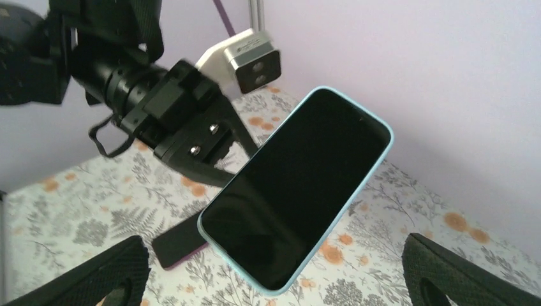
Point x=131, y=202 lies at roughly 55 cm from the camera.
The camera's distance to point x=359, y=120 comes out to 21 cm.
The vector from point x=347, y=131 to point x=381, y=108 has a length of 41 cm.
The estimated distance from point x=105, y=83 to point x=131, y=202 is 40 cm.
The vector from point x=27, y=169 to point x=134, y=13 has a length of 65 cm.
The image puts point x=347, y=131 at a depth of 20 cm.
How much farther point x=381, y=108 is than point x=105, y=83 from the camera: 35 cm.
